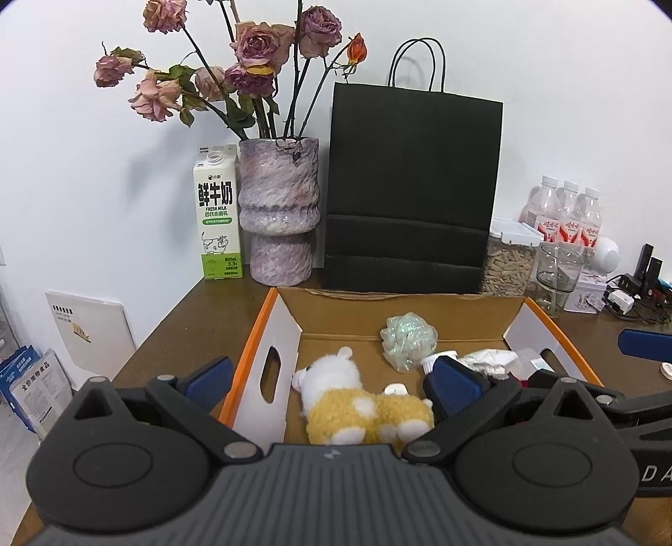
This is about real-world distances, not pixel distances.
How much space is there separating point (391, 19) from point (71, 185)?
85.3 cm

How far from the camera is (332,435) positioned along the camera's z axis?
0.207 metres

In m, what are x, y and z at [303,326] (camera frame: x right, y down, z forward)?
(-0.037, 0.056, 0.391)

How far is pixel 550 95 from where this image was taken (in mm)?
423

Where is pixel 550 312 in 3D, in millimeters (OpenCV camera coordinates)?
(383, 55, 456)

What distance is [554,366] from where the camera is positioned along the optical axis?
281 millimetres

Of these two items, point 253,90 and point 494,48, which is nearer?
point 253,90

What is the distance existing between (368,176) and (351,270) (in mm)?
149

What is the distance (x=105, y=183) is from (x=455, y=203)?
763 millimetres

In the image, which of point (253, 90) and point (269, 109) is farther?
point (269, 109)

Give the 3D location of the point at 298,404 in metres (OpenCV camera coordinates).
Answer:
(-0.034, 0.120, 0.290)

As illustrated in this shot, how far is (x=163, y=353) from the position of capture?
35.4 cm

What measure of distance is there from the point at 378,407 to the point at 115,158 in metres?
0.743

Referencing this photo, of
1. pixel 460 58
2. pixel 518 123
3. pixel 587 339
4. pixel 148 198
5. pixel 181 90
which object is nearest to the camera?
pixel 181 90

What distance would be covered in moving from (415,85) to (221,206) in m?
0.400

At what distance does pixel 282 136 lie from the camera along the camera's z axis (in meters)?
0.421

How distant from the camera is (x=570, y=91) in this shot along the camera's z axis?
409mm

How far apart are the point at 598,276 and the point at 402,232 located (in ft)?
1.429

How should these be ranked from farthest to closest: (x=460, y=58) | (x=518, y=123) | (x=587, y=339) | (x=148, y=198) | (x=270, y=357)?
(x=148, y=198) > (x=518, y=123) > (x=460, y=58) > (x=587, y=339) > (x=270, y=357)

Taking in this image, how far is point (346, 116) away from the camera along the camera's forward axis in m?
0.407

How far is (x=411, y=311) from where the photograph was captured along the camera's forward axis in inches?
14.74

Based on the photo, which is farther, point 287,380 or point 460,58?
point 460,58

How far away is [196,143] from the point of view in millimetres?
541
